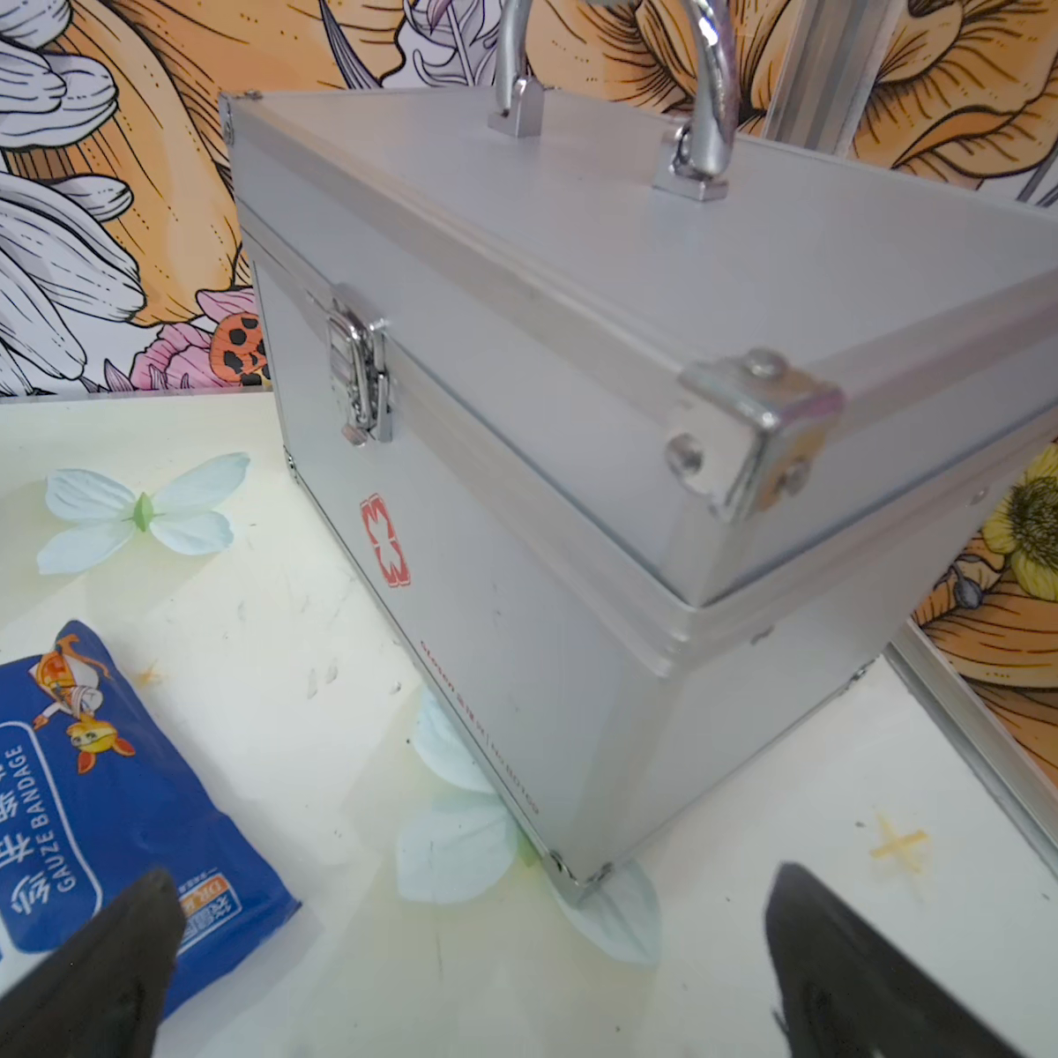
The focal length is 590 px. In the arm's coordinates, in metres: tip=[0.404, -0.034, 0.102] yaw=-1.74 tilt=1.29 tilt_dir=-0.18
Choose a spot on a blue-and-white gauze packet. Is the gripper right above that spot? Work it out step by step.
Blue-and-white gauze packet: pixel (79, 796)
Where the gripper would land: (464, 1037)
Error right in the picture ≈ -0.115 m
Error up in the picture ≈ 0.046 m
Picture right, in the arm's axes = (cos(yaw), sin(yaw)) = (cos(-1.74), sin(-1.74)) = (-0.168, -0.986)
Picture up, in the arm's axes = (-sin(yaw), cos(yaw)) = (0.986, -0.168)
Move = error right * picture right + error up * picture up = -0.115 * (-0.168, -0.986) + 0.046 * (0.986, -0.168) = (0.065, 0.106) m
New position = tip + move = (0.404, -0.034) + (0.065, 0.106) = (0.469, 0.072) m
Distance to move = sqrt(0.065^2 + 0.106^2) = 0.124 m
Lined up (within 0.02 m)? 0.124 >= 0.02, so no
